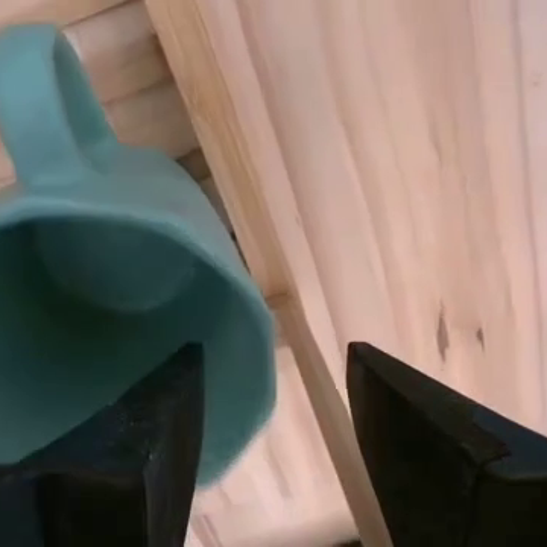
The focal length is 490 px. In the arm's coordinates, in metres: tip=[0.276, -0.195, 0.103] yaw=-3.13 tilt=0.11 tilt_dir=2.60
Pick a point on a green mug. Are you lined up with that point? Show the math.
Green mug: at (63, 328)
Where the gripper would land: (278, 349)
Gap right in the image ≈ -0.067 m
Gap up in the image ≈ -0.027 m, ignoring height (the point only appears above the landing spot because of the viewpoint)
Image right, in the arm's axes = (cos(yaw), sin(yaw)) = (cos(-3.13), sin(-3.13)) = (-1.000, -0.012)
Image up, in the arm's axes = (-sin(yaw), cos(yaw)) = (0.012, -1.000)
Move = gap right * image right + gap up * image up = -0.067 * (-1.000, -0.012) + (-0.027) * (0.012, -1.000) = (0.067, 0.028) m
Target = tip + move = (0.276, -0.195) + (0.067, 0.028) = (0.343, -0.167) m
Length of the move = sqrt(0.067^2 + 0.028^2) = 0.073 m
Lined up (within 0.02 m)? 0.073 >= 0.02, so no
